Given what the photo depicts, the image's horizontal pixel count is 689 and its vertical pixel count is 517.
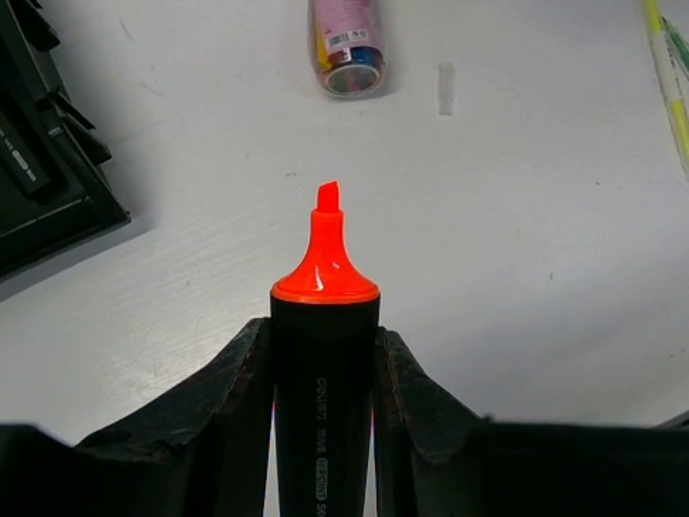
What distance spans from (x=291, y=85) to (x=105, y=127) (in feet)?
0.410

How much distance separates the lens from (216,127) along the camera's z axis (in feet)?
1.206

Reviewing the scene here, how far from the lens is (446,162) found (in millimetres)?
363

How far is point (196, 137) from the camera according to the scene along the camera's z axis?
0.366 m

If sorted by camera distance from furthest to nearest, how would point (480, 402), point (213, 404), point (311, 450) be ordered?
point (480, 402)
point (311, 450)
point (213, 404)

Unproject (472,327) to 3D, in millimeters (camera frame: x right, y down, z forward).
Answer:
(79, 43, 345)

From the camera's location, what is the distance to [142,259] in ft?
1.158

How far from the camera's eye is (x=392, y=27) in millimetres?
379

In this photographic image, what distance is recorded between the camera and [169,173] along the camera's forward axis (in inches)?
14.26

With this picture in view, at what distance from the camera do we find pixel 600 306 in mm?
347

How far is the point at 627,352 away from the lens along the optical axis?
34.2cm

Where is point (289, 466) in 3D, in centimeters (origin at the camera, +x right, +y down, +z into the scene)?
(-1.5, 5.7, 15.0)

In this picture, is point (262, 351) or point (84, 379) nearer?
point (262, 351)

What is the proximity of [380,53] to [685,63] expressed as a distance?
0.210 metres

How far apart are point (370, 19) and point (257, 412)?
29.0 centimetres

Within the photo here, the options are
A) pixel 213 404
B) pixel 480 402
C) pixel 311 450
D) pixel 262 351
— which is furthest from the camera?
pixel 480 402

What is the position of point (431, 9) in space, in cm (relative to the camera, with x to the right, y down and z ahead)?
(5.9, -16.9, 38.1)

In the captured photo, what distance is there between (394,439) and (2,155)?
1.173ft

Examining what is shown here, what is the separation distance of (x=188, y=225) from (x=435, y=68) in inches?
7.56

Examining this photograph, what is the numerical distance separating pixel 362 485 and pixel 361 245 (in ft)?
0.688

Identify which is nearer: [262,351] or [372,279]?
[262,351]

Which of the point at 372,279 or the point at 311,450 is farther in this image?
the point at 372,279

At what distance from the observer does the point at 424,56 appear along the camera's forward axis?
375 mm
